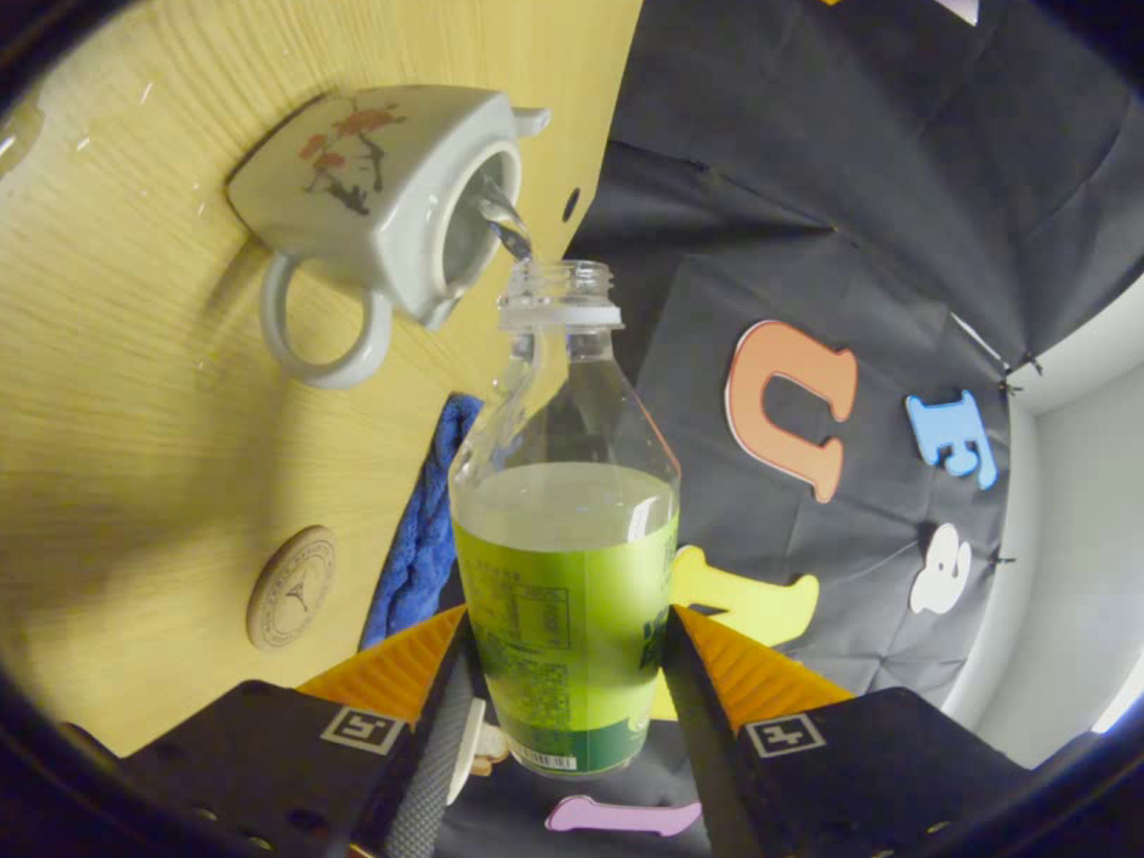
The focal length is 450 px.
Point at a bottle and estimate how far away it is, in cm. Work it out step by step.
Location: (560, 467)
Opposite edges: (453, 515), (677, 521)
Apparent size = sqrt((677 - 453)^2 + (521 - 515)^2) = 224 px
Physical size ≈ 5.3 cm
Depth = focal length * physical size / apparent size = 450 * 5.3 / 224 = 10.6 cm
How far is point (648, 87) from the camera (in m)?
0.646
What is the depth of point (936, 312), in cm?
95.7
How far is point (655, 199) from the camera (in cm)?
80.4
